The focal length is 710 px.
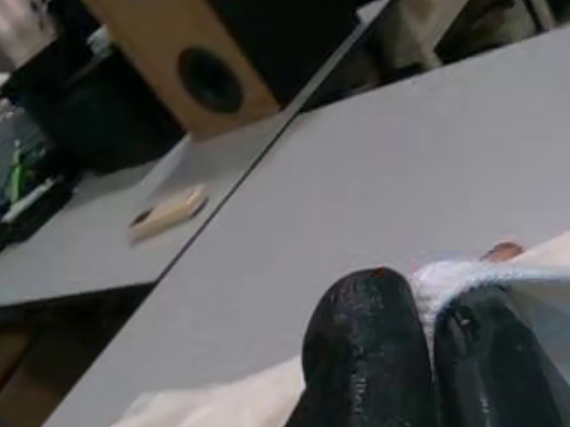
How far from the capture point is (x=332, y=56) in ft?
3.63

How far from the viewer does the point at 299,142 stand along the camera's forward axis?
2.977 ft

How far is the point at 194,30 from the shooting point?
1011 mm

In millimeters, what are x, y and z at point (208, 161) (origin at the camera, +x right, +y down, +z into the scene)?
(-111, -75, 1055)

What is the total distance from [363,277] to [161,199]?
3.177 feet

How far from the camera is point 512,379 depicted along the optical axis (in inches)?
2.60

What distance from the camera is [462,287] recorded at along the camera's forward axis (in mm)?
87

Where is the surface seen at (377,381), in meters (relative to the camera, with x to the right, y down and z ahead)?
(0.009, 0.016, 0.067)

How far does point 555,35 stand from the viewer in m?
0.73

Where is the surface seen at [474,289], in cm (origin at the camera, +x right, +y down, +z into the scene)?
(2.3, 0.9, 8.5)

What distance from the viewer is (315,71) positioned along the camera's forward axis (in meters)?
1.08

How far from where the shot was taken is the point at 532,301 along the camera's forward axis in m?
0.09

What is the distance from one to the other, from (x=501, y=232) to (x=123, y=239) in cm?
62.7

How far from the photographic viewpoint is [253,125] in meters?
1.07
